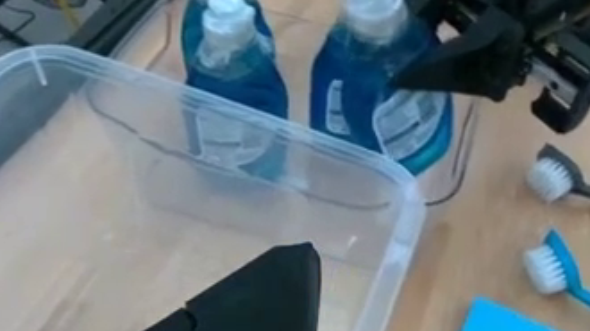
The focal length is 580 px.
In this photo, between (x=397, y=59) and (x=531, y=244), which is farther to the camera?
(x=531, y=244)

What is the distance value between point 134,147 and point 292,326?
12.97 inches

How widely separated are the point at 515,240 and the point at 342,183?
0.634 feet

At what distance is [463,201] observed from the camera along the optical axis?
0.471 metres

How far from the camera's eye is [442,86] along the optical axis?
13.44 inches

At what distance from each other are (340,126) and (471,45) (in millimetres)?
156

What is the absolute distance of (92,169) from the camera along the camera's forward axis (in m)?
0.492

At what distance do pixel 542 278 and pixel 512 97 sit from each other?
0.697ft

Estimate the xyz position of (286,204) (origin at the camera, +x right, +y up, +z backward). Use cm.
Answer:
(-0.3, -2.6, -39.4)

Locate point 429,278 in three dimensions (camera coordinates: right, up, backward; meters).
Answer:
(0.102, -0.085, -0.428)

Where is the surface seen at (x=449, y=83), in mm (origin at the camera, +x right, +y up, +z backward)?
(94, 50, -340)

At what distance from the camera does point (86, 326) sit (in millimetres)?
411

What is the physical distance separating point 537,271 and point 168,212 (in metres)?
0.281

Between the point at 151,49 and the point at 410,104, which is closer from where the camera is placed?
the point at 410,104

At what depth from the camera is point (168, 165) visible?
408 millimetres

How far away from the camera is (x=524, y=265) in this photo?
43.2 cm

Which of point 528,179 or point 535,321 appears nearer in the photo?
point 535,321

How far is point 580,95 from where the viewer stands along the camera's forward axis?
0.310m

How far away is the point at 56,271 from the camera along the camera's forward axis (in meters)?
0.437

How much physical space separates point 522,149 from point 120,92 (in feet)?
1.125

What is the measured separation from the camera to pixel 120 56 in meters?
0.577

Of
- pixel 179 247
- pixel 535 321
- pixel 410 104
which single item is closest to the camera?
pixel 410 104

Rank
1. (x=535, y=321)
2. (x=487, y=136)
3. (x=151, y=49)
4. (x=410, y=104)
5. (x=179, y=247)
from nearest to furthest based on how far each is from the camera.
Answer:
(x=410, y=104) < (x=535, y=321) < (x=179, y=247) < (x=487, y=136) < (x=151, y=49)
